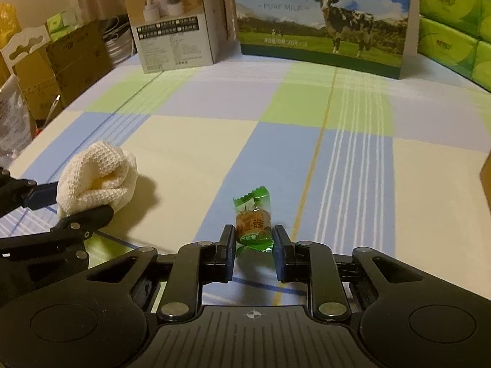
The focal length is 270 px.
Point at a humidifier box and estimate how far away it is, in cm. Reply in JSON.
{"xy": [171, 15], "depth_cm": 36.9}
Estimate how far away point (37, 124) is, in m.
0.868
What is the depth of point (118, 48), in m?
1.176
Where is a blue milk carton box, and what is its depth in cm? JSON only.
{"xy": [322, 8], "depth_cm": 33.4}
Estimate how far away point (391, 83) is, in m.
0.344
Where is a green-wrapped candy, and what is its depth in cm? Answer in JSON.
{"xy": [254, 221], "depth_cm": 14.5}
